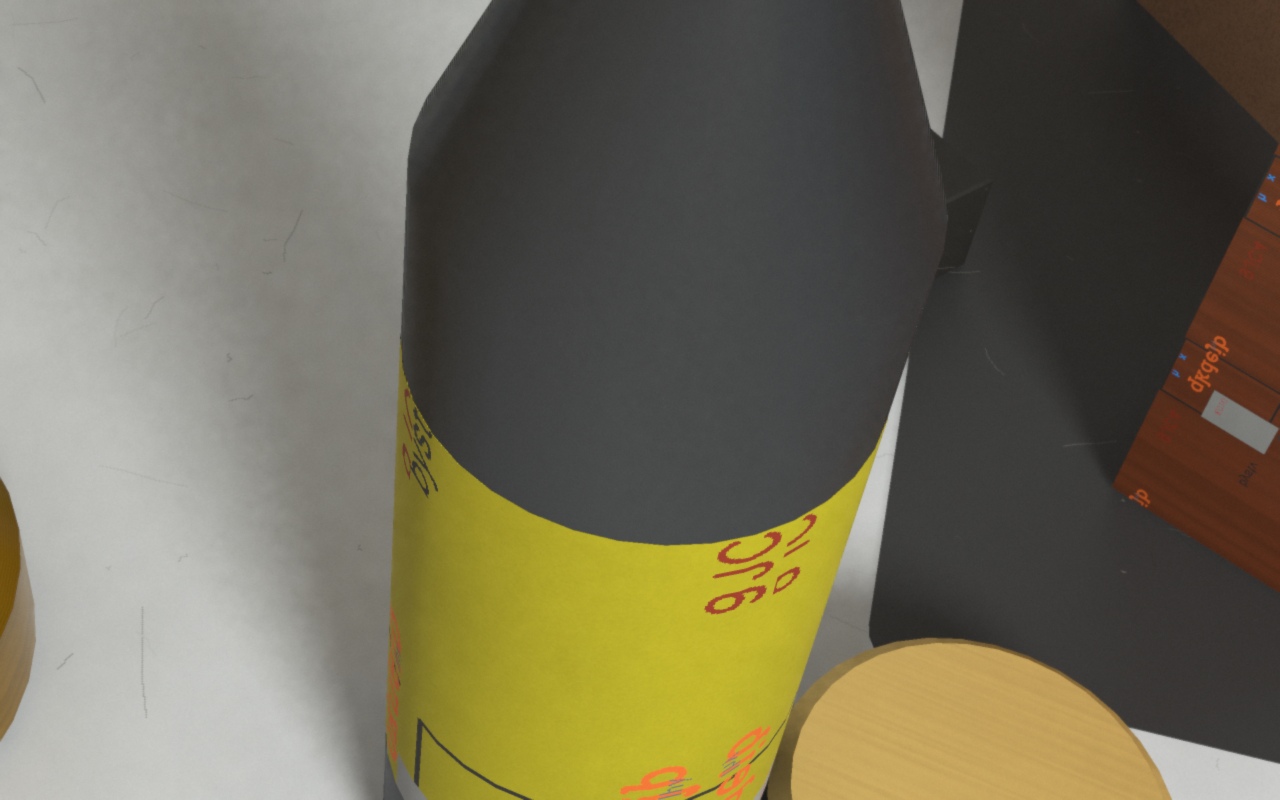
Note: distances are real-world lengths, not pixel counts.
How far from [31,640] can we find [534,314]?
0.213 meters

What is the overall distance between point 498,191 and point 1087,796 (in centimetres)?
20.8

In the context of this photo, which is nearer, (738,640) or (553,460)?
(553,460)

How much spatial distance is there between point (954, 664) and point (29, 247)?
0.864ft

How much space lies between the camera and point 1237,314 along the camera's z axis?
0.430m

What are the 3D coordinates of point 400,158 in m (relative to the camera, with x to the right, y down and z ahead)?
(-0.068, -0.068, 0.536)

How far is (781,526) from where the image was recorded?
273mm

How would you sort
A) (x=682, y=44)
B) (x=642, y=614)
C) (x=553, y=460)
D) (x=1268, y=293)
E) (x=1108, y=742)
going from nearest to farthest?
(x=682, y=44)
(x=553, y=460)
(x=642, y=614)
(x=1108, y=742)
(x=1268, y=293)

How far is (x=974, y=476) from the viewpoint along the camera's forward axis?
1.583ft

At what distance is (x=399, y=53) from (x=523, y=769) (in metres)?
0.304

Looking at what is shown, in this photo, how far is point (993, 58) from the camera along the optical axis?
1.967 ft

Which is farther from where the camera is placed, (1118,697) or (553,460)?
(1118,697)

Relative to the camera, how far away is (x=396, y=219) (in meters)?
0.520

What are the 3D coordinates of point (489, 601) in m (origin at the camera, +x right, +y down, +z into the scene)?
(-0.023, 0.031, 0.289)

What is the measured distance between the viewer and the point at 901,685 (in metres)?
0.396

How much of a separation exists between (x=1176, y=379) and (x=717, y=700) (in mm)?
194

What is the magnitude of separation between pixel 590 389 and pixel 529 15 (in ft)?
0.157

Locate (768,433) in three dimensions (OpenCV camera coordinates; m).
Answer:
(0.017, 0.004, 0.253)

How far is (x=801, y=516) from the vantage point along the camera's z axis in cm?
27.4

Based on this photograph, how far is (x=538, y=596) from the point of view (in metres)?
0.282

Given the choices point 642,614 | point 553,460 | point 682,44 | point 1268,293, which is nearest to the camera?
point 682,44

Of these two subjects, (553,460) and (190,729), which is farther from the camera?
(190,729)

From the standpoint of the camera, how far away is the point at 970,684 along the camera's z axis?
15.67 inches
